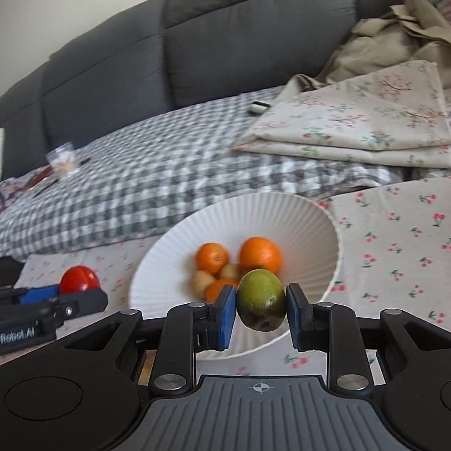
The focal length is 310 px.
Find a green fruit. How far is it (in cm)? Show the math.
Location: (260, 296)
Opposite edges: (261, 268), (261, 331)
Size in pixels = 331 − 268 = 63 px
Real size ≈ 2.8 cm
Depth = focal length × real size ÷ size in pixels = 310 × 2.8 ÷ 63 = 13.8 cm
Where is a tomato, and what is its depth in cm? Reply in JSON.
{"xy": [77, 278], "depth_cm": 20.9}
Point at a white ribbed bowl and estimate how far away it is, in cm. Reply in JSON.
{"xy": [306, 235], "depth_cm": 30.8}
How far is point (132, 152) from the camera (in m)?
0.63
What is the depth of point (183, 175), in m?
0.46
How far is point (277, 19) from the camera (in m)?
0.71
